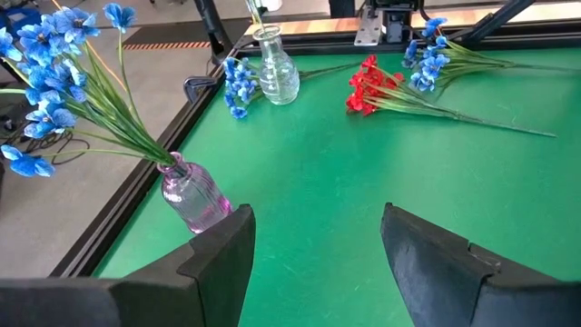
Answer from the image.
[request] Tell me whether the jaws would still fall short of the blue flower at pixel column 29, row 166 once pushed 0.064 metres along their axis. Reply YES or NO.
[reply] YES
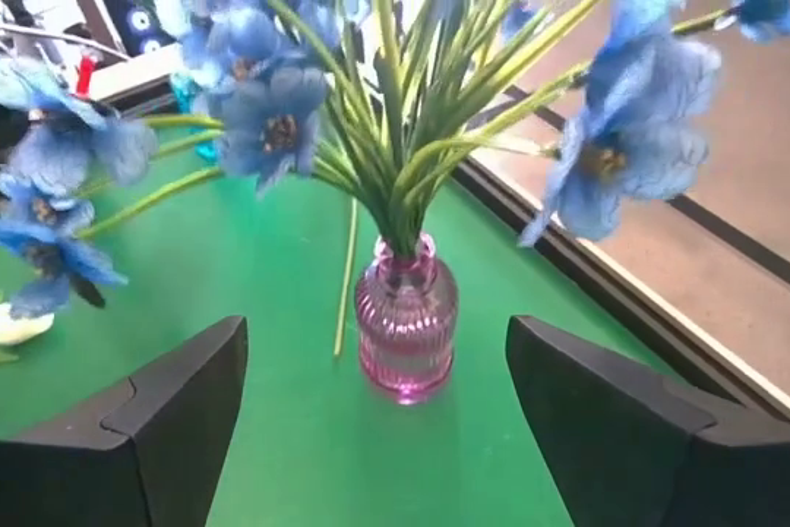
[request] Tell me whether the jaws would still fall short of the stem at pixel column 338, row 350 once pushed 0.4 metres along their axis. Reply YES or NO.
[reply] NO
